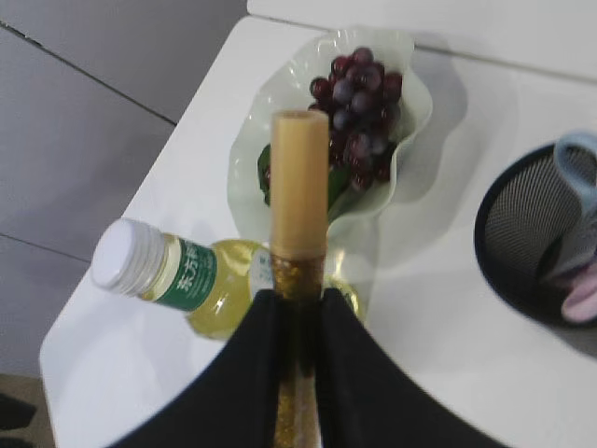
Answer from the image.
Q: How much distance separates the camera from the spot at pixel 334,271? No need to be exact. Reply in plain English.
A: Estimated at 411 millimeters.
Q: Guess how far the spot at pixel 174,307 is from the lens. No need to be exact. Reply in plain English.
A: That's 275 millimeters.
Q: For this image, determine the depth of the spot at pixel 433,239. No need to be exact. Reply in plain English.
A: 356 millimeters from the camera.
